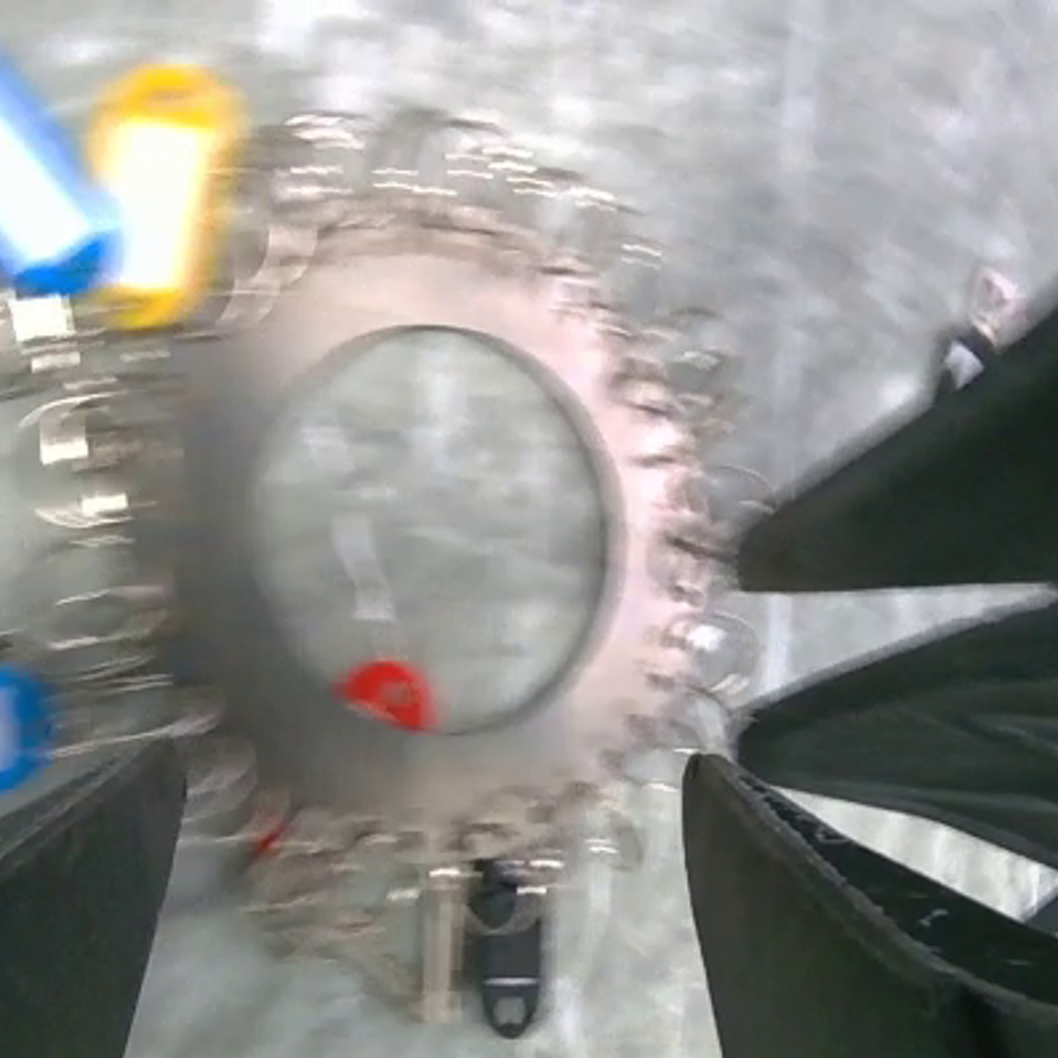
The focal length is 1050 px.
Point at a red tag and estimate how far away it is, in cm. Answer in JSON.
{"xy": [385, 691], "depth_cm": 21.9}
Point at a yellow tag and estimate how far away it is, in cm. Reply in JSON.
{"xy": [166, 126], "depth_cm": 19.2}
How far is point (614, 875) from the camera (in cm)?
25.2
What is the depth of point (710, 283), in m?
0.262
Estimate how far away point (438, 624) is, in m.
0.226
